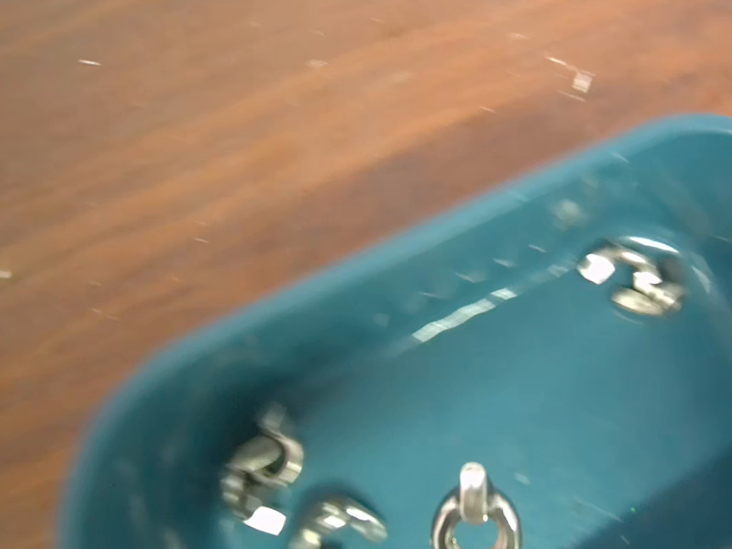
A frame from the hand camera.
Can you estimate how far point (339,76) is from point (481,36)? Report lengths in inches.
2.8

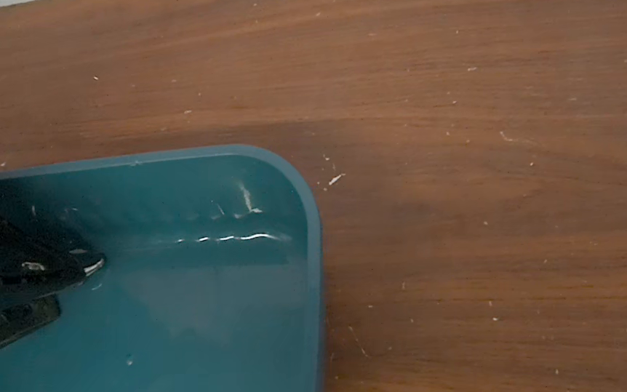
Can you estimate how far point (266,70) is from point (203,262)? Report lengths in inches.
5.8

